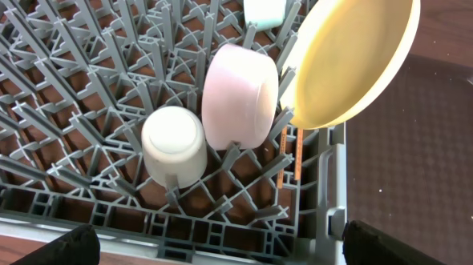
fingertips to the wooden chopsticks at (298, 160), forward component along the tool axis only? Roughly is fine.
approx. 22 cm
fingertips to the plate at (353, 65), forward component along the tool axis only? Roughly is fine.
approx. 22 cm
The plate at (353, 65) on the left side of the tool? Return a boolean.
false
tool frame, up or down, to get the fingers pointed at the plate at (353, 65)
up
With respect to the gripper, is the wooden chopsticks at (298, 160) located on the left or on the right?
right
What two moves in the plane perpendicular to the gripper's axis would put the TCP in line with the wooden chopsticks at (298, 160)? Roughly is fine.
right: 10 cm / down: 10 cm
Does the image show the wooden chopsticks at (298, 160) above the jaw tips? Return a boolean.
true
